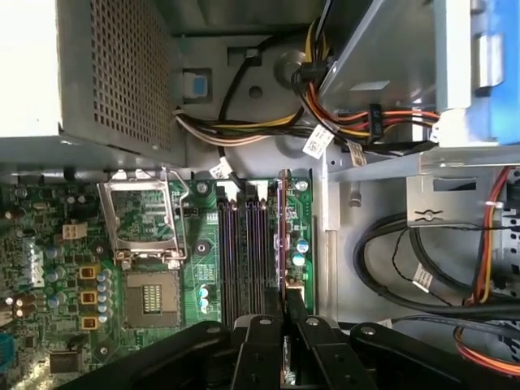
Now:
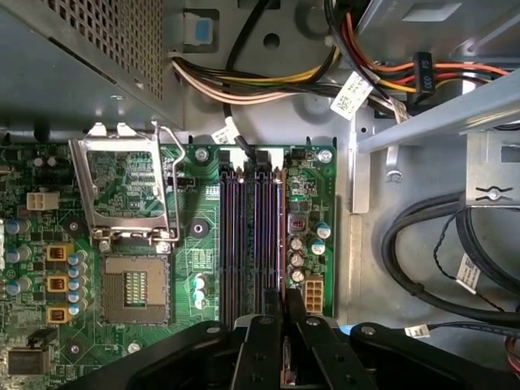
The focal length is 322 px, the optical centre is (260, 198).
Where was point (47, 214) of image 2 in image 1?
[78, 240]
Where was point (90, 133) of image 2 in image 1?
[114, 178]
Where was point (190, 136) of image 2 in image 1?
[192, 172]
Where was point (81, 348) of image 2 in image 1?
[109, 350]
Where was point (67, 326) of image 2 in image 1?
[96, 332]
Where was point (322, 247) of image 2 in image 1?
[301, 259]
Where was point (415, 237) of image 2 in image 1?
[380, 247]
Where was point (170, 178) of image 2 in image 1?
[177, 208]
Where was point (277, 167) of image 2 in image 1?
[263, 198]
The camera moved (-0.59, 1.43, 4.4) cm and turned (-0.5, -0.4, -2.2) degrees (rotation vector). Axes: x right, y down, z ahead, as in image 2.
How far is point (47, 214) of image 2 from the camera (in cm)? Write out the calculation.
Same point in image 1: (78, 240)
Lens distortion: small
Corrected for the turn = (78, 240) rotated by (0.5, 0.4, 2.2) degrees = (80, 230)
Parallax in x = 80 - 47 = 33 px
Pixels from centre = 80 - 260 = -180 px
Depth = (focal length * move right - pixels from centre * move ahead) / parallax = (322 * (-0.59) - (-180) * 4.4) / 33 = (-189.98 - (-792)) / 33 = 602.02 / 33 = 18.2 cm
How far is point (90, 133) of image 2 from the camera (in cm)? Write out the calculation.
Same point in image 1: (114, 178)
Lens distortion: small
Corrected for the turn = (114, 178) rotated by (0.5, 0.4, 2.2) degrees = (118, 170)
Parallax in y = 170 - 133 = 37 px
Pixels from centre = 170 - 198 = -28 px
Depth = (focal length * move down - pixels from centre * move ahead) / parallax = (322 * 1.43 - (-28) * 4.4) / 37 = (460.46 - (-123.2)) / 37 = 583.66 / 37 = 15.8 cm
